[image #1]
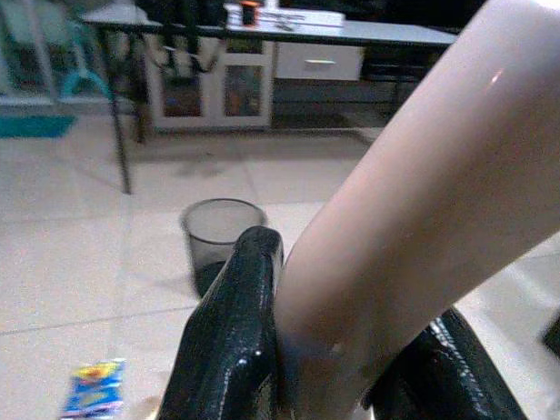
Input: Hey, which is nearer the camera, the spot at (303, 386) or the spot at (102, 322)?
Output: The spot at (303, 386).
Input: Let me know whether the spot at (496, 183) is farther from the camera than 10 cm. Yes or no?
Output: No.
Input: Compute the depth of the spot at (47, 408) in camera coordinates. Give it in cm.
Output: 78.7 cm.
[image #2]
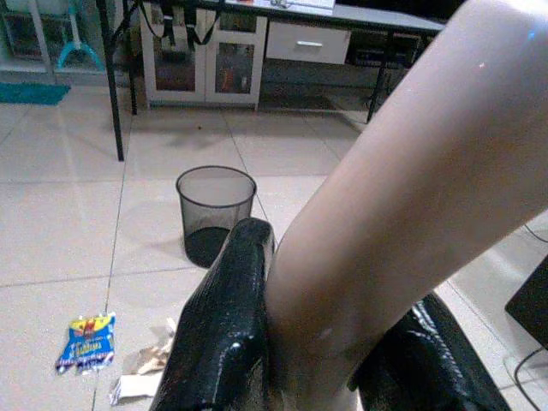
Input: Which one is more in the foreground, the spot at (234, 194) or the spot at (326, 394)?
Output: The spot at (326, 394).
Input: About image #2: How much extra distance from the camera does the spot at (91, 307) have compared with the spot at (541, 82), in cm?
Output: 81.9 cm.
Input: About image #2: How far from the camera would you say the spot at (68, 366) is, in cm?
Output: 75.2 cm.
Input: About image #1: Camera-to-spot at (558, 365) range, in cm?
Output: 94.4 cm.
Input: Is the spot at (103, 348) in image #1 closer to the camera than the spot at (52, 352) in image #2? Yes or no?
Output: No.
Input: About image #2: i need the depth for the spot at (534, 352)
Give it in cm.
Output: 91.4 cm.
